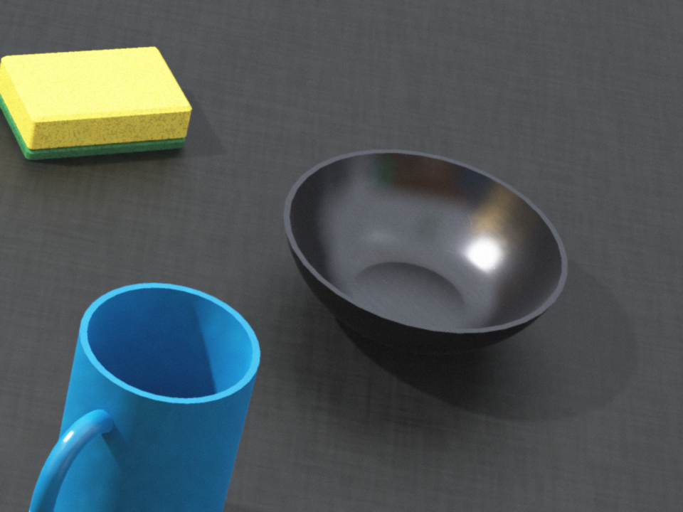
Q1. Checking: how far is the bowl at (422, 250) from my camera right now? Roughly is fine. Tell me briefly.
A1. 1.4m from the camera.

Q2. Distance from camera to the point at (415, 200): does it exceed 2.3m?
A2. no

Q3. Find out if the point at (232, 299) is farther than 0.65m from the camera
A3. yes

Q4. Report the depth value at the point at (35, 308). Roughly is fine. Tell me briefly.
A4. Estimated at 1.3m.

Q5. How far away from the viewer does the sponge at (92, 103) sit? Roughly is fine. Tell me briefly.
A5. About 1.4m.

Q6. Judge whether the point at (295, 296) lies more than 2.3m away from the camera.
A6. no

